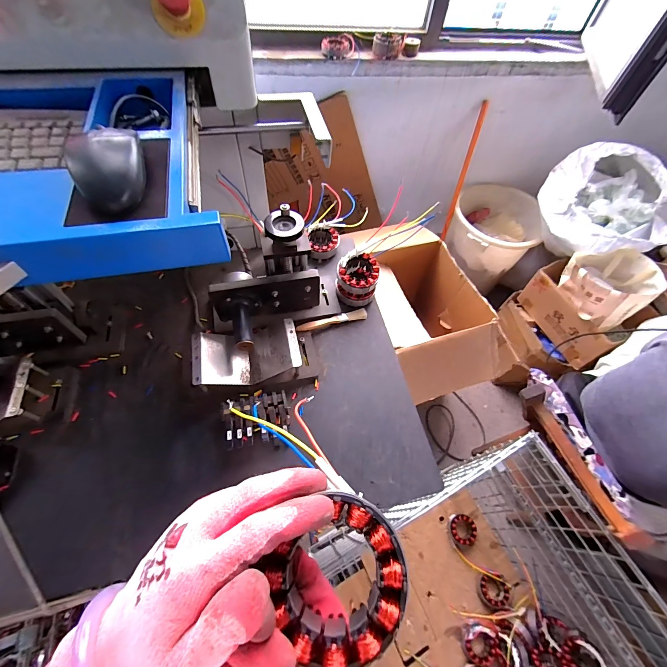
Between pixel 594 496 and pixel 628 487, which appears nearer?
pixel 594 496

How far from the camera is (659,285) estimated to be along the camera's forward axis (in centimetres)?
99.7

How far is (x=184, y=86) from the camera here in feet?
1.313

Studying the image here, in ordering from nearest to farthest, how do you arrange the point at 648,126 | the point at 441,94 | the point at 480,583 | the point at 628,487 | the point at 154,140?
the point at 154,140, the point at 628,487, the point at 480,583, the point at 441,94, the point at 648,126

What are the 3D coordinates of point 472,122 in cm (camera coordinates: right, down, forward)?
(53.1, -80.3, 120.5)

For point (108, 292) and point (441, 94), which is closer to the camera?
point (108, 292)

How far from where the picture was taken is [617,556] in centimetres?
65.4

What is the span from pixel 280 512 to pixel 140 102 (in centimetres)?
50.5

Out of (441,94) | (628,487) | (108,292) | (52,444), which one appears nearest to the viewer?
(52,444)

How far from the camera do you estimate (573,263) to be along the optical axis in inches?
43.25

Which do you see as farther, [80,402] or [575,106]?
[575,106]

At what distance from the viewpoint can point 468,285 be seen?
113.7cm

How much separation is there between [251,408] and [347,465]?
0.608 feet

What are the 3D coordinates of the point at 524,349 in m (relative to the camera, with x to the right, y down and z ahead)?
(0.774, 0.063, 1.283)

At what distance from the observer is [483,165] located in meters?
1.403

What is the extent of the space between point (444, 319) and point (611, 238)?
58.4 centimetres

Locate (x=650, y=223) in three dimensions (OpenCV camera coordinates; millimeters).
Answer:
(1056, -366, 1053)

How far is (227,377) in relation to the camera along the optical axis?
55.0 cm

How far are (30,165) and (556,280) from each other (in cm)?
143.4

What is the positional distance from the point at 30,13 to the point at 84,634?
584 mm

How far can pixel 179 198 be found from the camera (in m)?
0.290

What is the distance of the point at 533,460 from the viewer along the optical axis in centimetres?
77.5

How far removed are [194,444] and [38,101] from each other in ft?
1.648
